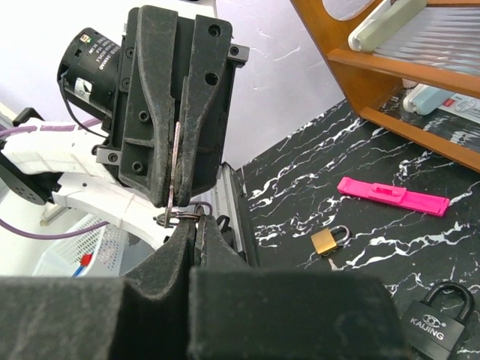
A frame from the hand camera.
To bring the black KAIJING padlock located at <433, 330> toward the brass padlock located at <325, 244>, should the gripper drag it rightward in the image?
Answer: No
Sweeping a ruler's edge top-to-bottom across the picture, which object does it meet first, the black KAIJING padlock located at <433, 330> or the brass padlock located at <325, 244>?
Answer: The brass padlock
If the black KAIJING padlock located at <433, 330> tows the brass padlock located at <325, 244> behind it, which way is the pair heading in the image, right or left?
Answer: Right
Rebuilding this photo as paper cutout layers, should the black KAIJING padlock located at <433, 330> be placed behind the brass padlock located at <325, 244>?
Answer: No
